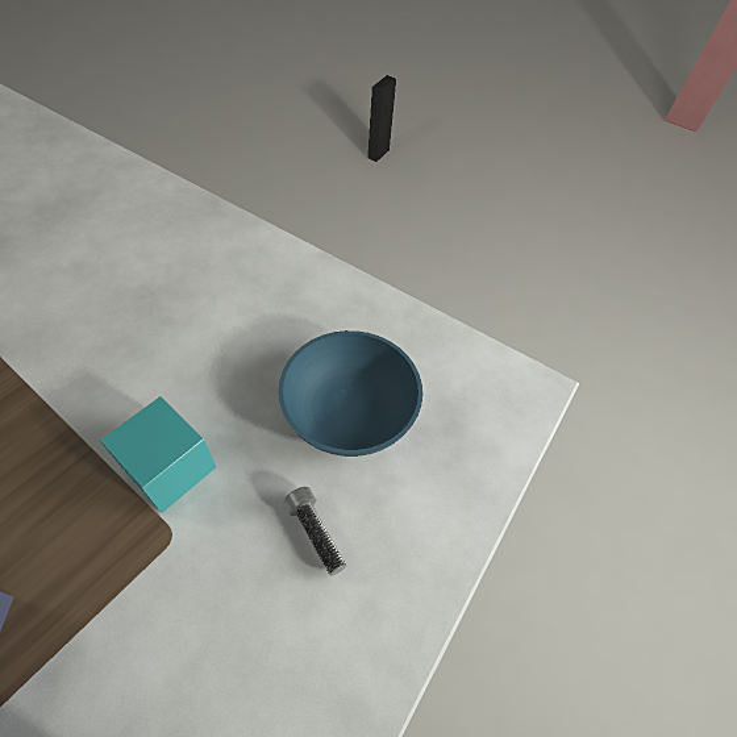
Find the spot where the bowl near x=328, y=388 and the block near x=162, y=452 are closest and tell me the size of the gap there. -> 50 mm
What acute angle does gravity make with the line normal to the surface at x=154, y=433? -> 0°
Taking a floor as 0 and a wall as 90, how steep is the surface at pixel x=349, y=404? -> 0°
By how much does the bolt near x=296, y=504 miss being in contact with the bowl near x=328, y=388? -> 24 mm
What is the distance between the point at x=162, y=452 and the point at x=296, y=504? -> 84 mm
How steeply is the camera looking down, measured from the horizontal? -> 56°
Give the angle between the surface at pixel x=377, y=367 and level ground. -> 47°
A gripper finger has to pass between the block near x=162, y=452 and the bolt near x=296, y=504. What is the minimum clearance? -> 53 mm
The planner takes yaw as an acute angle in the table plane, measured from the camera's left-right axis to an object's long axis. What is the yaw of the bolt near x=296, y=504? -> 59°
